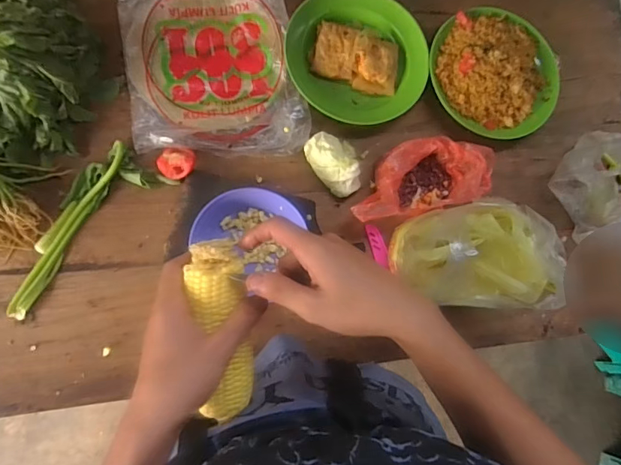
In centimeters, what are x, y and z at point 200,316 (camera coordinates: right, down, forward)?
(-8.7, 6.7, 36.7)

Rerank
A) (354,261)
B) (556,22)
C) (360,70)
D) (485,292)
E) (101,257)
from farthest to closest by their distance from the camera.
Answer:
(556,22) → (360,70) → (101,257) → (485,292) → (354,261)

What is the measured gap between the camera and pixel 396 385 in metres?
0.47

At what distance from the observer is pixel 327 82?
70.7 cm

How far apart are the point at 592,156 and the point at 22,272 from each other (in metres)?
0.80

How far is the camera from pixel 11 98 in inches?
22.84

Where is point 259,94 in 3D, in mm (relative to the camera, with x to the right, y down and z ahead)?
(-74, -206, 681)

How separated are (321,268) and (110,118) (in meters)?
0.47

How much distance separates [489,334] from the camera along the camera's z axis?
683 mm

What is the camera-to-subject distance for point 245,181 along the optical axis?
0.66m

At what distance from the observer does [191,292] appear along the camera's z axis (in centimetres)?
36.6

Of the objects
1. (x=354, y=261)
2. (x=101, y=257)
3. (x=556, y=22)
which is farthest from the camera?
(x=556, y=22)

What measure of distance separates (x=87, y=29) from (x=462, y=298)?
2.032 feet

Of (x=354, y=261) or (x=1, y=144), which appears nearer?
(x=354, y=261)

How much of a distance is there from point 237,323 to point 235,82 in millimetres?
441

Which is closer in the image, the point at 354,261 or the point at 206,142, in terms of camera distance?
the point at 354,261

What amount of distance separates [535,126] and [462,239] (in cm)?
40.2

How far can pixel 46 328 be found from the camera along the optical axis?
23.64 inches

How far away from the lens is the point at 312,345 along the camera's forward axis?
634 mm

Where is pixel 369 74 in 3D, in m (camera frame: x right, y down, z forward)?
(0.091, -0.243, 0.694)

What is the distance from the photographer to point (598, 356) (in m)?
1.67

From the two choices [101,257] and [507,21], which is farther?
[507,21]

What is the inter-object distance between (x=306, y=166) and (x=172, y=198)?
7.65 inches
